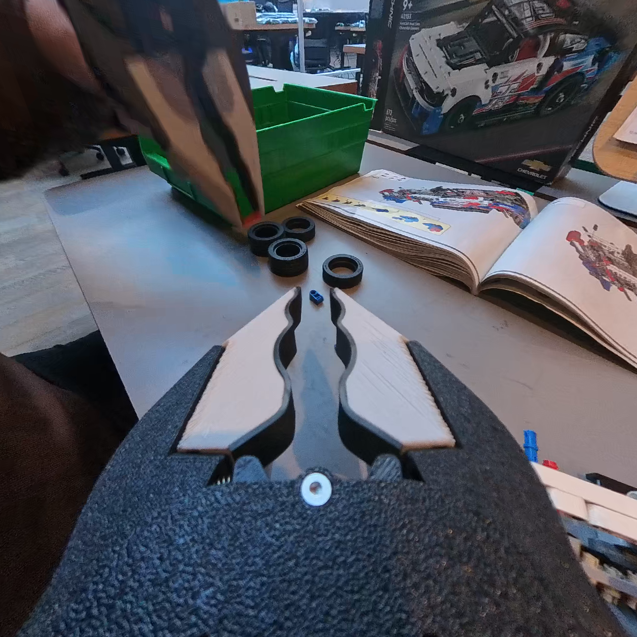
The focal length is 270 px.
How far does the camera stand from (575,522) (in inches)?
4.95

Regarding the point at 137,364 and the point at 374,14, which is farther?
the point at 374,14

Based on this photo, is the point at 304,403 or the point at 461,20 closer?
the point at 304,403

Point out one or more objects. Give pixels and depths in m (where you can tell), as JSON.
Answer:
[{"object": "open instruction book", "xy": [448, 234], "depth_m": 0.282}, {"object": "tyres", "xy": [287, 256]}, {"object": "part-built model", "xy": [586, 510], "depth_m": 0.115}, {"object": "green bin", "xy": [310, 151], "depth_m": 0.365}]

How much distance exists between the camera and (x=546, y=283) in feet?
0.747

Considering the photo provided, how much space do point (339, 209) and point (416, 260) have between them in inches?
4.85

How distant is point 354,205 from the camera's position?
13.89 inches

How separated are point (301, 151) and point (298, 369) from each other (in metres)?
0.296

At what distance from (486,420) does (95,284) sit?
1.170 feet

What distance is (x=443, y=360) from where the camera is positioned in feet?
0.723

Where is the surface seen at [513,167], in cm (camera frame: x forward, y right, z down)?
(46.5, 33.9, -26.4)

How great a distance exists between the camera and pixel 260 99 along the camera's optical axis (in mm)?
473

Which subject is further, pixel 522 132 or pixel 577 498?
pixel 522 132

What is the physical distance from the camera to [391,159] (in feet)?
1.711

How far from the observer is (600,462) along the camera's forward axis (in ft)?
0.556

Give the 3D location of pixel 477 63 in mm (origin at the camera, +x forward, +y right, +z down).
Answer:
(444, 265, -424)

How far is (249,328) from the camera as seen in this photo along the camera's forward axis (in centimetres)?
10.4

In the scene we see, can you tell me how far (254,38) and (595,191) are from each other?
3.429 m
